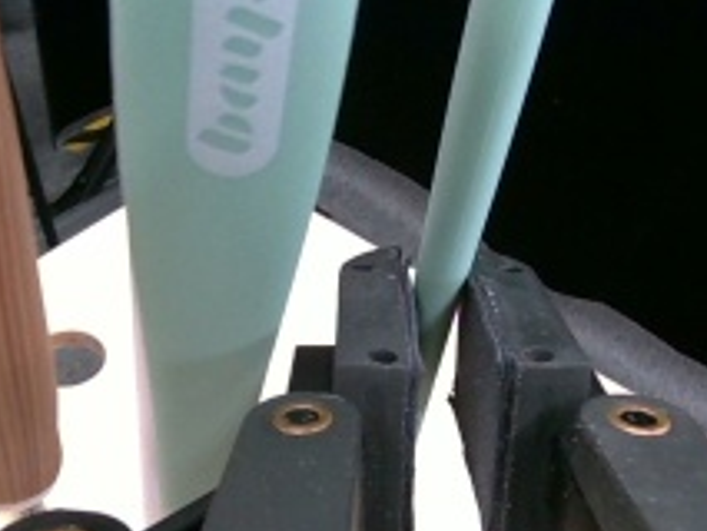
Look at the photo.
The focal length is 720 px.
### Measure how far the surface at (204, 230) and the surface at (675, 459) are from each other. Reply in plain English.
Around 50mm.

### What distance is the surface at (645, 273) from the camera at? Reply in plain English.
1241mm or so.

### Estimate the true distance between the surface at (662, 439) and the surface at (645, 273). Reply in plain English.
It comes to 1267mm.

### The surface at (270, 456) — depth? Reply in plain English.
Maybe 68mm.

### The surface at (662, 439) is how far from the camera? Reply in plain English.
I'd say 69mm.

